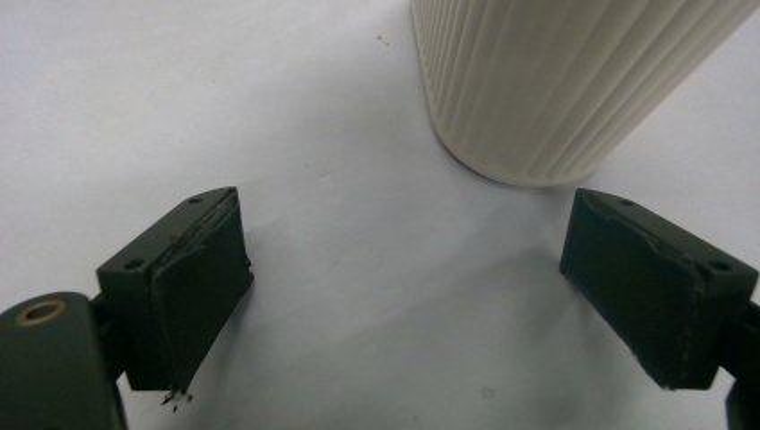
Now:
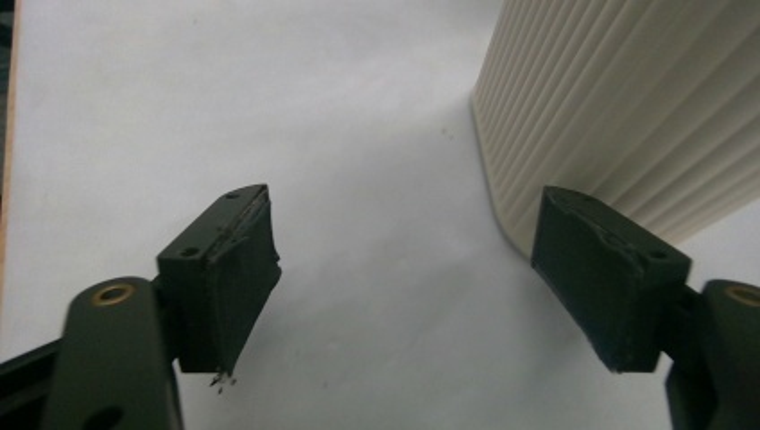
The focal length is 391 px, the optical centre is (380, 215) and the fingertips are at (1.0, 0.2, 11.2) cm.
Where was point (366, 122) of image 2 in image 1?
[291, 34]
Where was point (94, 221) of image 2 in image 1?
out of view
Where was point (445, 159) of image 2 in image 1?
[379, 67]
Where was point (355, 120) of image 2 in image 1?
[279, 33]
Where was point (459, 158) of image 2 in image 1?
[395, 65]
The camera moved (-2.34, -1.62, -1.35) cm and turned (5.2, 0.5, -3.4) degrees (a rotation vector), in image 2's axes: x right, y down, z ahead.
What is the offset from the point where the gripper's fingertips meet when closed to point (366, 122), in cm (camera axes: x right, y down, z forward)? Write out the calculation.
In image 1: (291, 34)
Lens distortion: small
Without the rotation = (291, 34) rotated by (-5.2, -0.5, 3.4) degrees = (300, 70)
Shift in x = 300 - 366 = -66 px
Pixels from centre = 300 - 380 = -80 px
Depth = (focal length * move right - pixels from centre * move ahead) / shift = (391 * (-2.34) - (-80) * (-1.35)) / (-66) = (-914.94 - 108) / (-66) = -1022.94 / (-66) = 15.5 cm
Right of the camera = (x - centre x) * depth / focal length = (366 - 380) * 15.5 / 391 = -0.6 cm
Down from the camera = (y - centre y) * depth / focal length = (122 - 215) * 15.5 / 391 = -3.7 cm
From the fingertips = (right, down, depth) - fingertips = (-0.6, -3.7, 15.5) - (1.0, 0.2, 11.2) = (-1.6, -3.9, 4.3) cm
If I closed now, would that point be between the fingertips? no
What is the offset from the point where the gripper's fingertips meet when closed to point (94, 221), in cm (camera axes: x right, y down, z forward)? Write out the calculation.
In image 1: out of view, so can't triangulate
Depth by eye ≈ 13.2 cm
Right of the camera = (x - centre x) * depth / focal length = (94 - 380) * 13.2 / 391 = -9.7 cm
Down from the camera = (y - centre y) * depth / focal length = (221 - 215) * 13.2 / 391 = 0.2 cm
From the fingertips = (right, down, depth) - fingertips = (-9.7, 0.2, 13.2) - (1.0, 0.2, 11.2) = (-10.7, 0.0, 2.0) cm
If I closed now, would that point be between the fingertips? no
